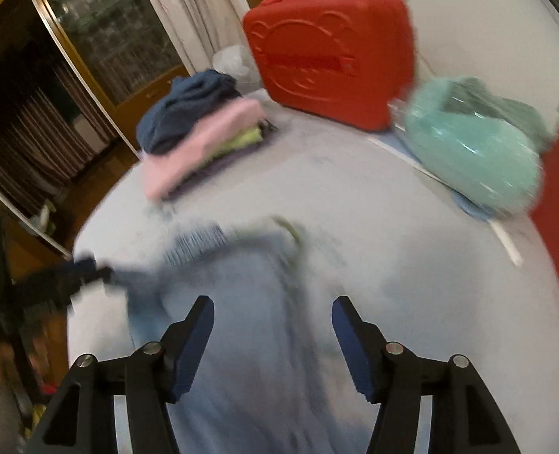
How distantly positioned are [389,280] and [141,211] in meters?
0.428

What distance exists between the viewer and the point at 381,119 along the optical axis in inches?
12.25

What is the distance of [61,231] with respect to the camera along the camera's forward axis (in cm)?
194.9

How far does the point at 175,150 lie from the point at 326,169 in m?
0.236

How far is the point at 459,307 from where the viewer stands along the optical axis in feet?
0.602

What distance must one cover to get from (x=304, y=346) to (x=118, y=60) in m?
1.855

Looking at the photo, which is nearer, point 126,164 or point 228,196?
point 228,196

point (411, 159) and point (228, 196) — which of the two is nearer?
point (411, 159)

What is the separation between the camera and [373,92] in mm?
278

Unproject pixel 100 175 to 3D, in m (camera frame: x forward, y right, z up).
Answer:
(2.585, -2.393, 0.718)

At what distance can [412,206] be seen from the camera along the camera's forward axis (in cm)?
26.1

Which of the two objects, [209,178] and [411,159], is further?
[209,178]

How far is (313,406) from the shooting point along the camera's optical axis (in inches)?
6.74

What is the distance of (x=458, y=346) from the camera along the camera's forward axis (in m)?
0.164

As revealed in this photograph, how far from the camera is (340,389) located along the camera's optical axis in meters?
0.179

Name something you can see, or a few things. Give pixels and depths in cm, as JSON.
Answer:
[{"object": "bed", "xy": [392, 265], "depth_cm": 23.1}]

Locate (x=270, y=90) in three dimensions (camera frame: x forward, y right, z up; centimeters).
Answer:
(43.7, -1.6, 27.6)

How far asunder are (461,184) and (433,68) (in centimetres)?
42.9
